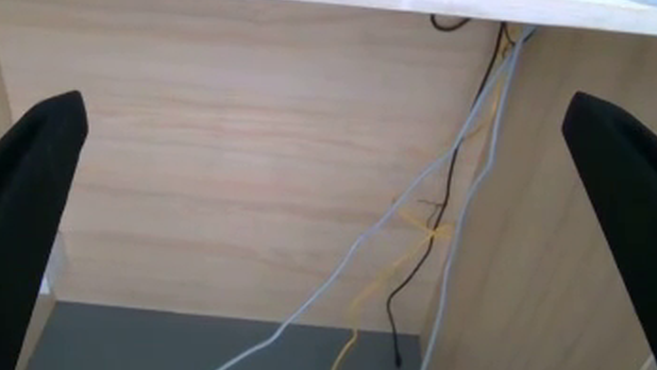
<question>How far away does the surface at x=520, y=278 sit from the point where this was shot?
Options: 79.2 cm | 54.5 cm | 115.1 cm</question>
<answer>79.2 cm</answer>
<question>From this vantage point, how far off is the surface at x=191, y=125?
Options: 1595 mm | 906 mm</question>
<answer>906 mm</answer>
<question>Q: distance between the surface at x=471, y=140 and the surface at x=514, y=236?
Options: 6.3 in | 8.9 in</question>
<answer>6.3 in</answer>
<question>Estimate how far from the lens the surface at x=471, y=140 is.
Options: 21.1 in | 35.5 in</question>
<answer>35.5 in</answer>
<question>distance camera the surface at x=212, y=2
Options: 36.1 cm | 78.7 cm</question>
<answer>78.7 cm</answer>
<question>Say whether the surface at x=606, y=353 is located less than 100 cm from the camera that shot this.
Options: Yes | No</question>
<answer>Yes</answer>
